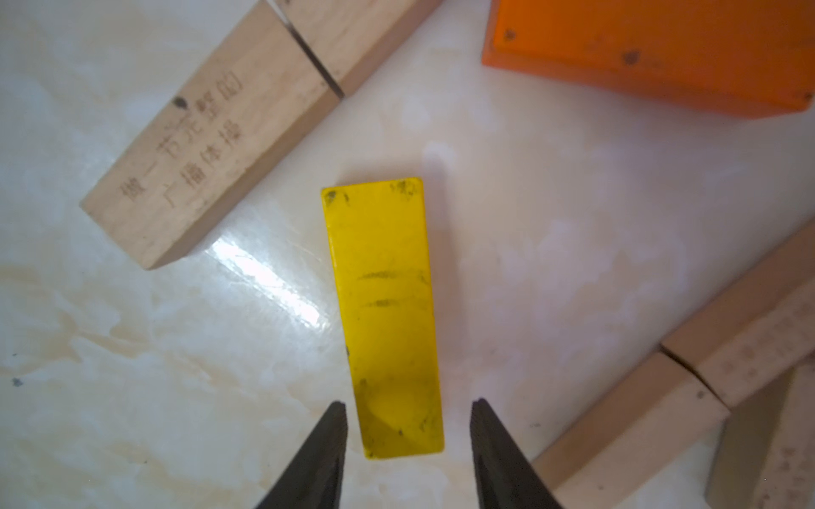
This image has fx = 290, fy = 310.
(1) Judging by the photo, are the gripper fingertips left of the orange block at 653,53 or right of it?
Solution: left
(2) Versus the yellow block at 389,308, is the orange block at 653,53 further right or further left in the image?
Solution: right
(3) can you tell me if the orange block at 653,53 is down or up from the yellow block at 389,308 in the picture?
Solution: up
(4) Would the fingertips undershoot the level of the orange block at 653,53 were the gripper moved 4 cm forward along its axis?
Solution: no
